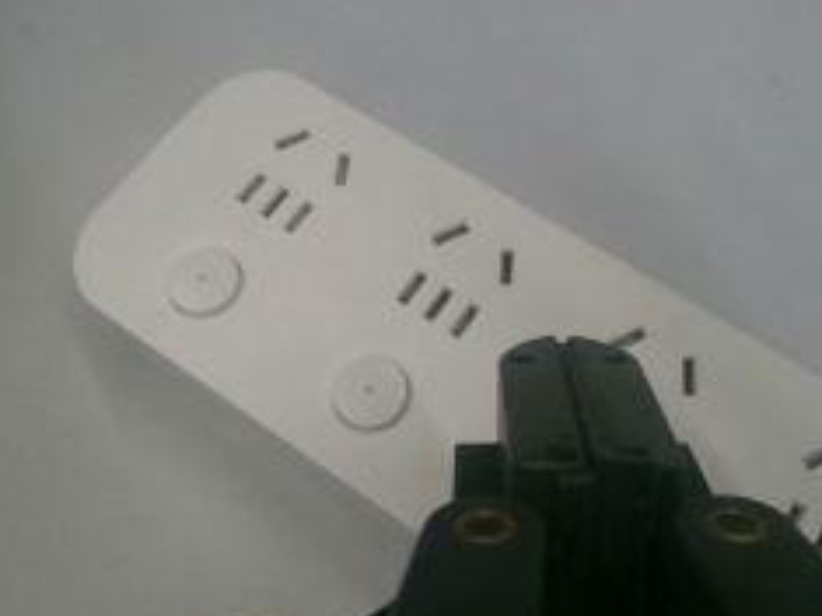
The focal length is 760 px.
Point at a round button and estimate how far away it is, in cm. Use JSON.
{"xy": [372, 390], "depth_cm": 14.5}
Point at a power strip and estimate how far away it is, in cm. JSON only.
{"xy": [334, 274], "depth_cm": 15.5}
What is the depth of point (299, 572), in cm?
16.6
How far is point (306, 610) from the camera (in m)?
0.163
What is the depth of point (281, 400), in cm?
14.7
